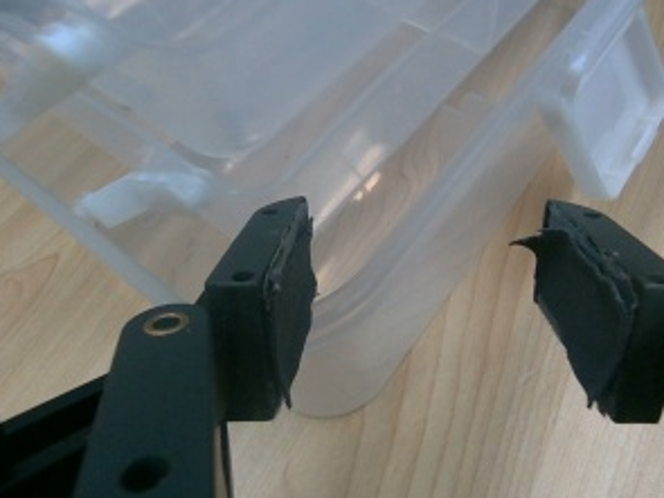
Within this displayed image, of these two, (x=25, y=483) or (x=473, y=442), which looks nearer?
(x=25, y=483)

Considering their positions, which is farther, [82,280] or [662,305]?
[82,280]

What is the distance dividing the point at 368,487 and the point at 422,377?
4.7 cm

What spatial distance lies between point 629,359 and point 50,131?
1.055ft

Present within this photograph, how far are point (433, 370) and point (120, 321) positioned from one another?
0.469ft

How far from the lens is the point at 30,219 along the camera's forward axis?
10.85 inches

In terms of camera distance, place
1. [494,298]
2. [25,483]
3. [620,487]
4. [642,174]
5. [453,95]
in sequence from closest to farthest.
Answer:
[25,483]
[620,487]
[494,298]
[642,174]
[453,95]

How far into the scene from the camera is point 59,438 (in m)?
0.072

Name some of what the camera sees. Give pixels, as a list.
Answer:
- box (363, 348)

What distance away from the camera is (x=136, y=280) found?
23.3 centimetres

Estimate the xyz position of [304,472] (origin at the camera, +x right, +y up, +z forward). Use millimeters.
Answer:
(-10, -84, 187)

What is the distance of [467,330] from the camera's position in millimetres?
207

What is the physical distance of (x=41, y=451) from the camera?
0.071 metres

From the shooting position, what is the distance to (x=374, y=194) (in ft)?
0.795

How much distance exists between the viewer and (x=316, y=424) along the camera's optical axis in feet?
0.643

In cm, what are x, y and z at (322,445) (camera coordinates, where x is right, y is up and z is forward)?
(-0.3, -7.6, 19.1)

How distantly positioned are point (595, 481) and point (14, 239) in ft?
0.955

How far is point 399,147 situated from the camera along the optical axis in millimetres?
255
